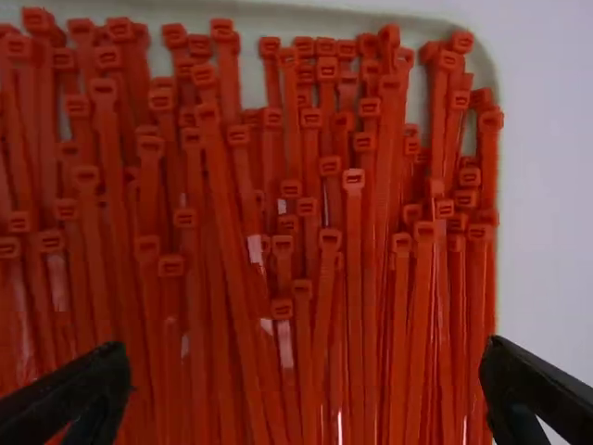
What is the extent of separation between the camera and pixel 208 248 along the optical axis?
0.482 feet

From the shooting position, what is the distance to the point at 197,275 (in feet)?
0.483

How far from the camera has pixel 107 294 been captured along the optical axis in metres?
0.141

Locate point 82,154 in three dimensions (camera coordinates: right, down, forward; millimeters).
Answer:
(-85, -27, 137)

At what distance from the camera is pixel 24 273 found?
0.450 ft

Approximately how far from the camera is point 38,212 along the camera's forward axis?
0.136 m

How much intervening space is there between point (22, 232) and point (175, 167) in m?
0.061

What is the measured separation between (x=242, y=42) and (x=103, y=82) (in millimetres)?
58

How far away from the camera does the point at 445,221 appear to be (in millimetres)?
164

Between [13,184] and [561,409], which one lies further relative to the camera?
[13,184]

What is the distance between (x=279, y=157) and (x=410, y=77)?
0.235ft

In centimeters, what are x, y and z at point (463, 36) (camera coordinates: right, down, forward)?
(7.1, -8.4, 16.0)

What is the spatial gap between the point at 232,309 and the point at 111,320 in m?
0.047

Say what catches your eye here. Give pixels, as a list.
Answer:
- tie heads (307, 208)

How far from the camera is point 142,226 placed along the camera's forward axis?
0.466ft

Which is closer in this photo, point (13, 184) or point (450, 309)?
point (13, 184)

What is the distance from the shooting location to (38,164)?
0.448 feet

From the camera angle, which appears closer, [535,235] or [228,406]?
[228,406]
